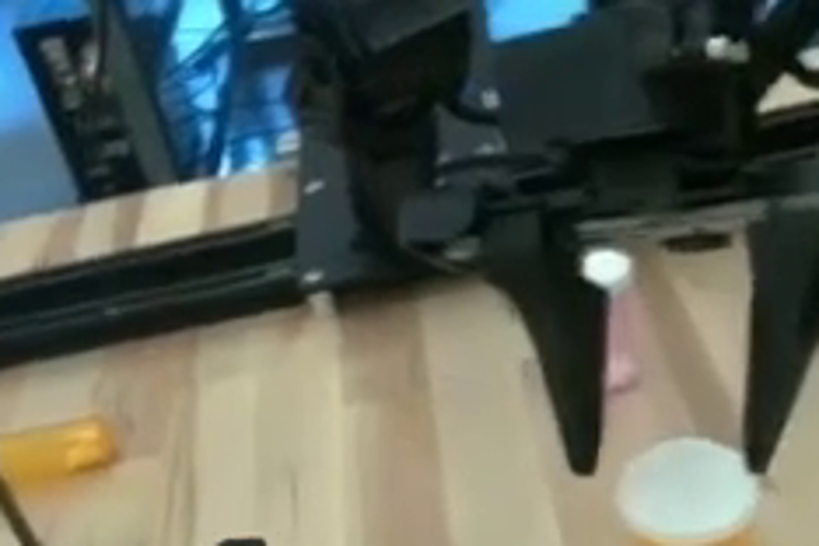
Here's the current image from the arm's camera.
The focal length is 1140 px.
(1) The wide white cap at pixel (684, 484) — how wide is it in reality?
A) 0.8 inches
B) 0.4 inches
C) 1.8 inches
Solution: C
